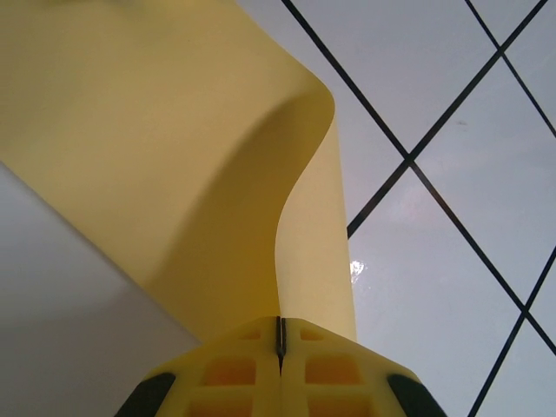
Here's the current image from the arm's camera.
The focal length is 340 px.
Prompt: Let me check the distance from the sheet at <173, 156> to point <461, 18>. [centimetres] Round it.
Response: 17 centimetres

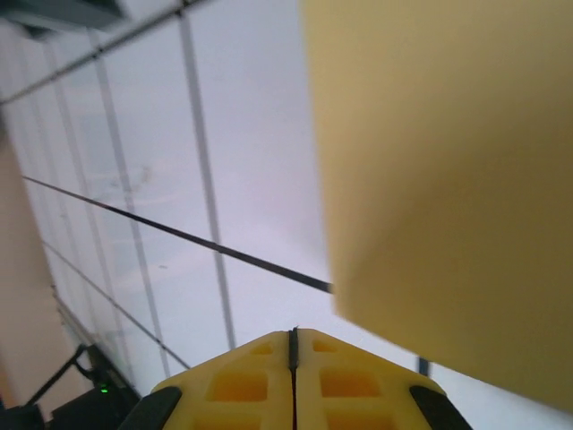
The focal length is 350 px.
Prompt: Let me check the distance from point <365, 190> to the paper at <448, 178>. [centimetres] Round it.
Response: 2 centimetres

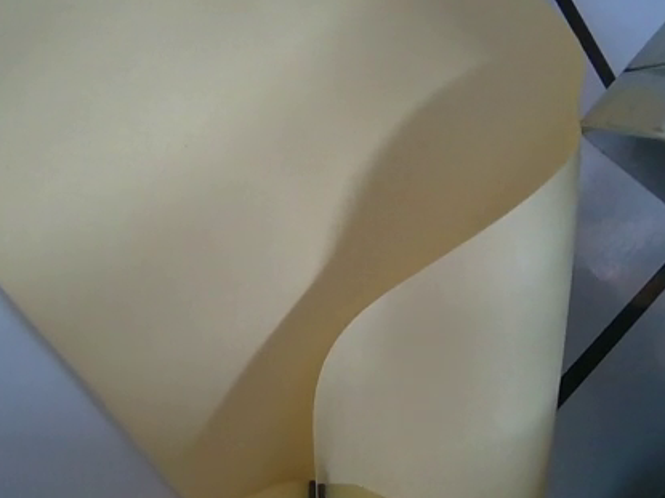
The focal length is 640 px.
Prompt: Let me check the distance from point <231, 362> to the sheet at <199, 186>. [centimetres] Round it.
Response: 3 centimetres

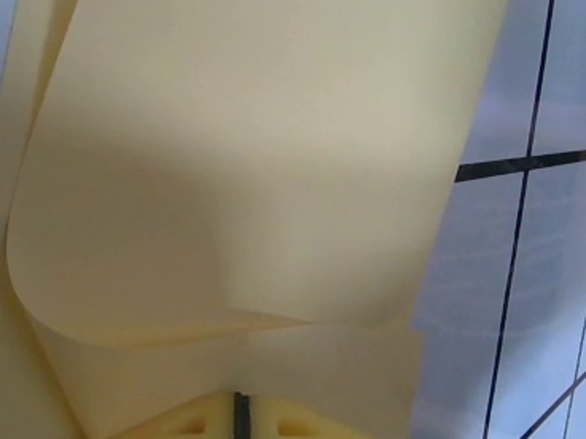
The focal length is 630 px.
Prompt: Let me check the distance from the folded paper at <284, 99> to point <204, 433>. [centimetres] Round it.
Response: 5 centimetres

